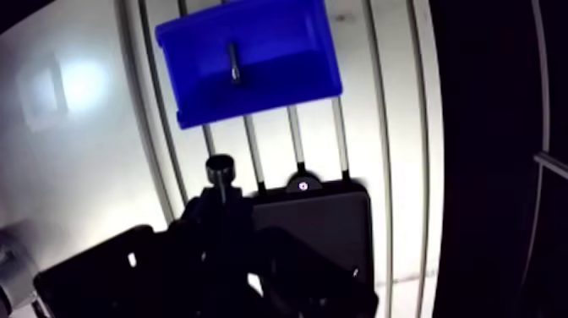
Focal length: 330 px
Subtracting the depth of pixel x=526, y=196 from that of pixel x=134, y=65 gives -97.8 cm.
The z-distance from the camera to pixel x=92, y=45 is 32.7 cm.
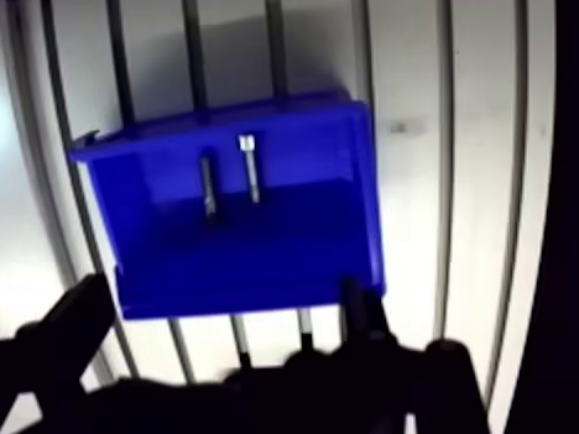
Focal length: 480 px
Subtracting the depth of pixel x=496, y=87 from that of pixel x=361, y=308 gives -12.6 cm.
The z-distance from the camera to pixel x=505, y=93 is 26.6 cm.
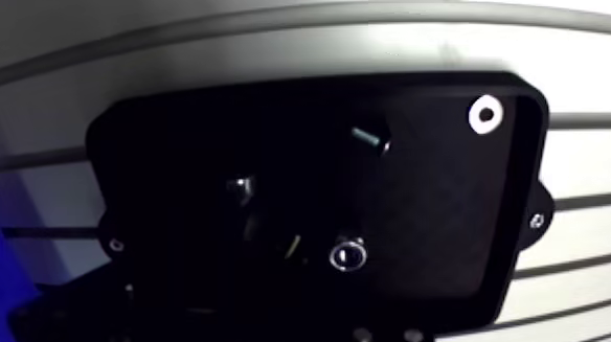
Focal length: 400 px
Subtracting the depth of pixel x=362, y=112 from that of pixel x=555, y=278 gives 5.1 cm.
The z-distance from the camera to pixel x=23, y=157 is 18.8 cm.
